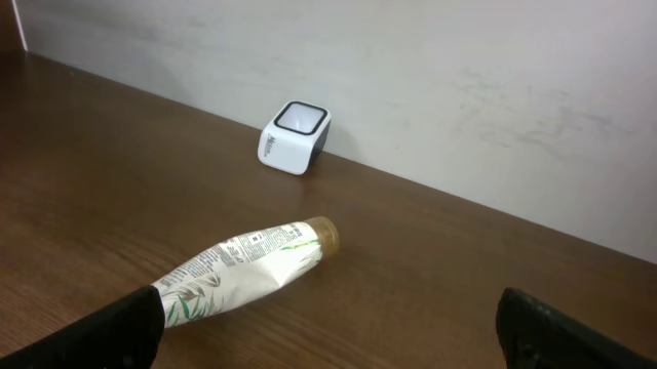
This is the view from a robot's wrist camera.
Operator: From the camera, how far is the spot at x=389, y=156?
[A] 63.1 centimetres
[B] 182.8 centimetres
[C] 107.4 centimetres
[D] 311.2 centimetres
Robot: A
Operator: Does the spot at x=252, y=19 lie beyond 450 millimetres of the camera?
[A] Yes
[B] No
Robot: A
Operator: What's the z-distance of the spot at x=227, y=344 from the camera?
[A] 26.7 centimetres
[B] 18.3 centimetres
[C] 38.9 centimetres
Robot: A
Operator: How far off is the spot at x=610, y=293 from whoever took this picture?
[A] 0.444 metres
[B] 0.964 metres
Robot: A
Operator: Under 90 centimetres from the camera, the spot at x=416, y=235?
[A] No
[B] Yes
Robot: B
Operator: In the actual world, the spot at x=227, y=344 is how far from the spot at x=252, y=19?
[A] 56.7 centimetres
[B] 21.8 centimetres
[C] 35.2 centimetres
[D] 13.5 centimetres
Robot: A
